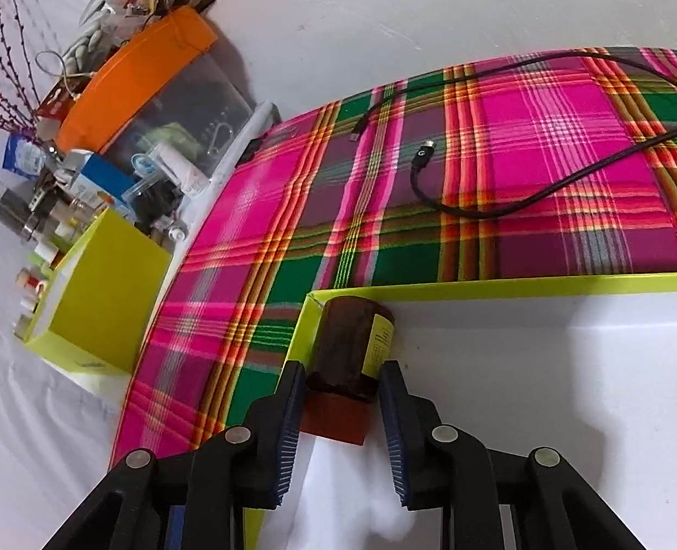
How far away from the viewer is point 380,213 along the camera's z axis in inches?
7.97

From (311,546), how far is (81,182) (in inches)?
20.58

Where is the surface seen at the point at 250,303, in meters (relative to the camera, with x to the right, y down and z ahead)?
(-0.061, 0.020, 0.225)

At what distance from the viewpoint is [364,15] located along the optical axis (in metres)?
0.36

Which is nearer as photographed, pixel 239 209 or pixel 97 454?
pixel 239 209

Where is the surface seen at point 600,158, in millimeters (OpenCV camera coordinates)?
(146, -66, 138)

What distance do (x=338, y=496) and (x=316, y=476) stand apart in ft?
0.05

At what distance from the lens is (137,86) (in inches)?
11.63

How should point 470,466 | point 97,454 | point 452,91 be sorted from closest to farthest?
point 470,466
point 452,91
point 97,454

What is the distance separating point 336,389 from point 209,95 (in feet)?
1.53

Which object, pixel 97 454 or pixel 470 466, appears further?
pixel 97 454

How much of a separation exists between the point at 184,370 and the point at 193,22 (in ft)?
1.43

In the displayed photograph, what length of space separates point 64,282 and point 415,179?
0.54 meters

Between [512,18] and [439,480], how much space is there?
0.50m

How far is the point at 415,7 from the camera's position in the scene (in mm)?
335

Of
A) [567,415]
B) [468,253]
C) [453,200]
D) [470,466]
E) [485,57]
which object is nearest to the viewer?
[470,466]

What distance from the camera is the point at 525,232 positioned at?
14.4 centimetres

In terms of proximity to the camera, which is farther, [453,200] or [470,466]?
[453,200]

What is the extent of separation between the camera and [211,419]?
18.8 cm

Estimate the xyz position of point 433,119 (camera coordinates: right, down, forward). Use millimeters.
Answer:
(72, -120, 231)

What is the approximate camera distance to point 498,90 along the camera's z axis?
8.29 inches

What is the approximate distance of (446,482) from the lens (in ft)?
0.21

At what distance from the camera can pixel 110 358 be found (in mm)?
258
